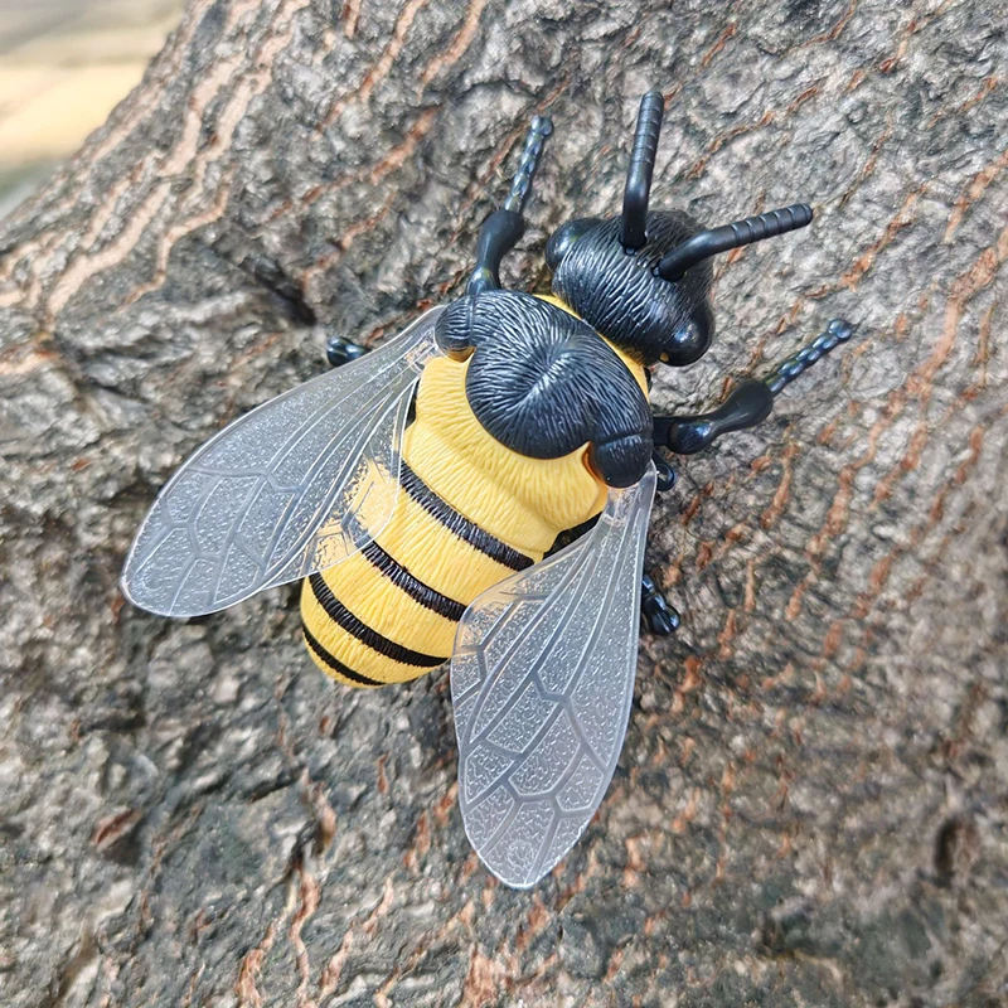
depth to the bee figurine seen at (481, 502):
8.9 inches.
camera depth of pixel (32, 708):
9.2 inches.
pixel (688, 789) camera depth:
9.1 inches.
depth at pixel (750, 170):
9.2 inches.
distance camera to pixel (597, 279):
8.8 inches.
